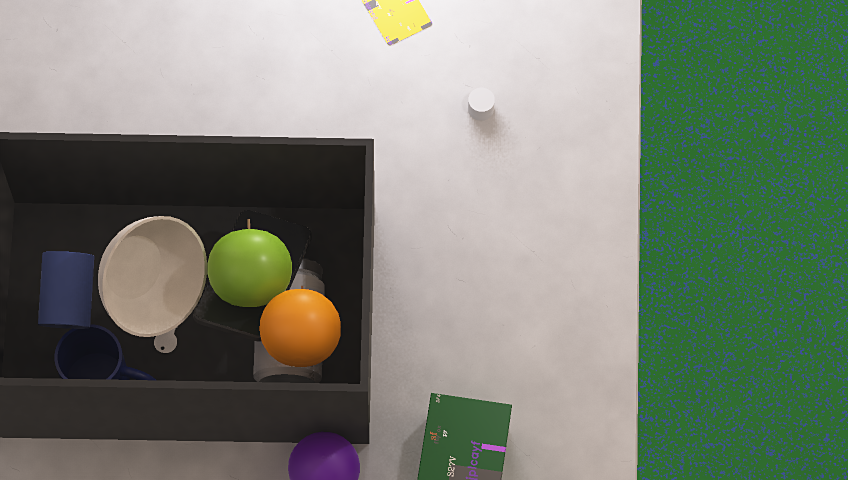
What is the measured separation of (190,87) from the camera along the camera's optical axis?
285.9 centimetres

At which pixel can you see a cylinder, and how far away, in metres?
[66, 290], 2.624 metres

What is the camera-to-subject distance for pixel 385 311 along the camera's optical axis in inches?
109.09

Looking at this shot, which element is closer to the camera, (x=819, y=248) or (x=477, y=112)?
(x=477, y=112)

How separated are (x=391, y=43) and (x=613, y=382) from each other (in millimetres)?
440

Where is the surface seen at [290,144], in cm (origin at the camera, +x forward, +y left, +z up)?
(265.3, 13.1, 9.3)

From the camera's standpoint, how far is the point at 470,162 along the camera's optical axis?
2832 millimetres

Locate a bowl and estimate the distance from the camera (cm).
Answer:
(152, 275), 265.6 cm

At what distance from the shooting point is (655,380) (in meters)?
3.644

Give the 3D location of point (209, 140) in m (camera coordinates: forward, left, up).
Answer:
(2.653, 0.210, 0.097)

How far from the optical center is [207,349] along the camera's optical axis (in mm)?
2751

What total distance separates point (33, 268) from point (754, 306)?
1242mm

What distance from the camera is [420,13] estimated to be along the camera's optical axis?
113.88 inches

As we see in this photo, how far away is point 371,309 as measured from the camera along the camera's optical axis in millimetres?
2710

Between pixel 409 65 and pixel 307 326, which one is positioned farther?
pixel 409 65

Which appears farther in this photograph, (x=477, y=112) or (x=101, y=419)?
(x=477, y=112)

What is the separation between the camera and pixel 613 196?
2.820 m

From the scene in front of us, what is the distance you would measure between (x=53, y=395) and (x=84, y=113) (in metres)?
0.383

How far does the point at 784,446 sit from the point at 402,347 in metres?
1.006
